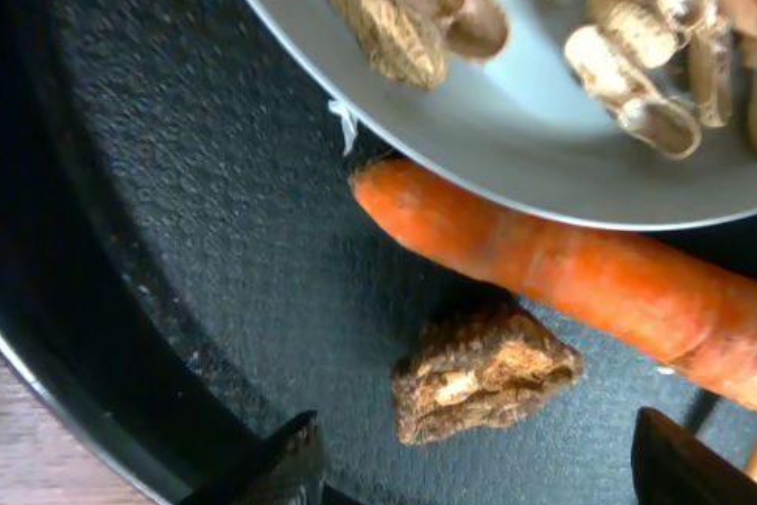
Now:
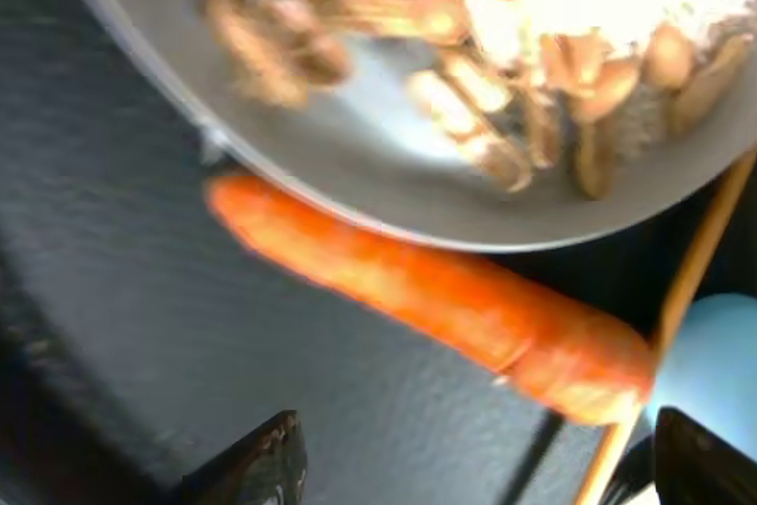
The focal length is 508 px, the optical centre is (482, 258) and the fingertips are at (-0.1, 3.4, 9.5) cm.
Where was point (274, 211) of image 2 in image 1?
[425, 205]
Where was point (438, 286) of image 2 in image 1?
[606, 275]
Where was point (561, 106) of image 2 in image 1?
[733, 51]
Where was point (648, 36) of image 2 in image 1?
out of view
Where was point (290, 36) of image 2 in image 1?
[432, 2]
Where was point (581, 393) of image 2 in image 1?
out of view
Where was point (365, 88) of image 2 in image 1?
[514, 56]
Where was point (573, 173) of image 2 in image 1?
[746, 130]
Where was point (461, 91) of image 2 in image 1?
[622, 46]
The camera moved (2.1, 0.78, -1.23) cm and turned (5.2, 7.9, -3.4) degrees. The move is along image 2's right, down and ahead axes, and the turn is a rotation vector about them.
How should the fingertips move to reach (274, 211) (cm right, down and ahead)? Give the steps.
Match in image 1: (425, 205)
Lens distortion: small
Without the rotation = (425, 205) rotated by (-5.2, -7.9, 3.4) degrees = (355, 245)
Shift in x = 355 - 274 = 81 px
Pixels from centre = 355 - 482 = -127 px
Depth = (focal length * move right - pixels from centre * move ahead) / shift = (508 * 2.1 - (-127) * (-1.23)) / 81 = (1066.8 - 156.21) / 81 = 910.59 / 81 = 11.2 cm
Right of the camera = (x - centre x) * depth / focal length = (274 - 482) * 11.2 / 508 = -4.6 cm
Down from the camera = (y - centre y) * depth / focal length = (211 - 258) * 11.2 / 508 = -1.0 cm
Offset = (right, down, depth) - fingertips = (-4.6, -1.0, 11.2) - (-0.1, 3.4, 9.5) = (-4.5, -4.4, 1.7) cm
Between the fingers? no
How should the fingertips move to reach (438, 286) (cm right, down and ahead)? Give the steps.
Match in image 1: (606, 275)
Lens distortion: small
Without the rotation = (606, 275) rotated by (-5.2, -7.9, 3.4) degrees = (532, 326)
Shift in x = 532 - 438 = 94 px
Pixels from centre = 532 - 482 = 50 px
Depth = (focal length * move right - pixels from centre * move ahead) / shift = (508 * 2.1 - 50 * (-1.23)) / 94 = (1066.8 - (-61.5)) / 94 = 1128.3 / 94 = 12.0 cm
Right of the camera = (x - centre x) * depth / focal length = (438 - 482) * 12.0 / 508 = -1.0 cm
Down from the camera = (y - centre y) * depth / focal length = (286 - 258) * 12.0 / 508 = 0.7 cm
Offset = (right, down, depth) - fingertips = (-1.0, 0.7, 12.0) - (-0.1, 3.4, 9.5) = (-0.9, -2.7, 2.5) cm
Between the fingers? no
